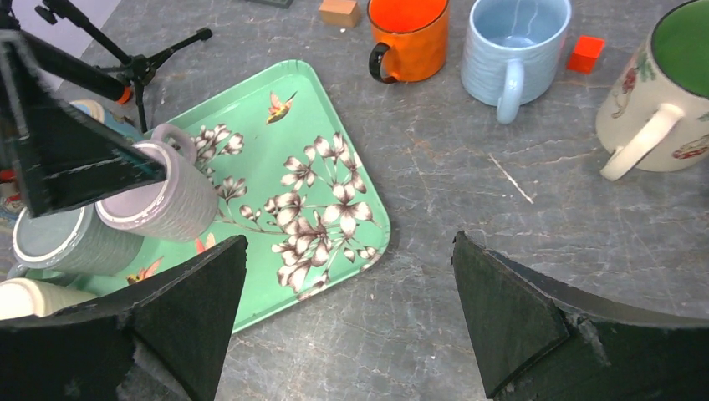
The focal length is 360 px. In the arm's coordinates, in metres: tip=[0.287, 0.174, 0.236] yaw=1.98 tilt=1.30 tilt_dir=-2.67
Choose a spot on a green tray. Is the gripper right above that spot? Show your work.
Green tray: at (282, 166)
Spot straight below the gripper: (404, 307)
Gap right in the picture ≈ -0.138 m
Gap up in the picture ≈ 0.170 m
Picture right, in the arm's axes = (cos(yaw), sin(yaw)) = (cos(1.98), sin(1.98)) = (-0.398, 0.917)
Picture up, in the arm's axes = (-sin(yaw), cos(yaw)) = (-0.917, -0.398)
Move = gap right · picture right + gap up · picture up = -0.138 · (-0.398, 0.917) + 0.170 · (-0.917, -0.398) = (-0.101, -0.194) m
New position = tip + move = (0.287, 0.174) + (-0.101, -0.194) = (0.186, -0.020) m
Distance to move = √((-0.101)² + (-0.194)²) = 0.219 m
Lined up (within 0.02 m)? 0.219 ≥ 0.02, so no
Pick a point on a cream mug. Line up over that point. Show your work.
Cream mug: at (653, 112)
Spot straight below the gripper: (404, 307)
Gap right in the picture ≈ 0.216 m
Gap up in the picture ≈ 0.135 m
Picture right, in the arm's axes = (cos(yaw), sin(yaw)) = (cos(1.98), sin(1.98)) = (-0.398, 0.917)
Picture up, in the arm's axes = (-sin(yaw), cos(yaw)) = (-0.917, -0.398)
Move = gap right · picture right + gap up · picture up = 0.216 · (-0.398, 0.917) + 0.135 · (-0.917, -0.398) = (-0.210, 0.144) m
New position = tip + move = (0.287, 0.174) + (-0.210, 0.144) = (0.077, 0.318) m
Distance to move = √((-0.210)² + 0.144²) = 0.255 m
Lined up already (within 0.02 m)? 0.255 ≥ 0.02, so no
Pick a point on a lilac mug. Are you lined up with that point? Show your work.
Lilac mug: at (165, 210)
Spot straight below the gripper: (404, 307)
Gap right in the picture ≈ -0.225 m
Gap up in the picture ≈ 0.091 m
Picture right, in the arm's axes = (cos(yaw), sin(yaw)) = (cos(1.98), sin(1.98)) = (-0.398, 0.917)
Picture up, in the arm's axes = (-sin(yaw), cos(yaw)) = (-0.917, -0.398)
Move = gap right · picture right + gap up · picture up = -0.225 · (-0.398, 0.917) + 0.091 · (-0.917, -0.398) = (0.006, -0.243) m
New position = tip + move = (0.287, 0.174) + (0.006, -0.243) = (0.293, -0.069) m
Distance to move = √(0.006² + (-0.243)²) = 0.243 m
Lined up (within 0.02 m)? 0.243 ≥ 0.02, so no
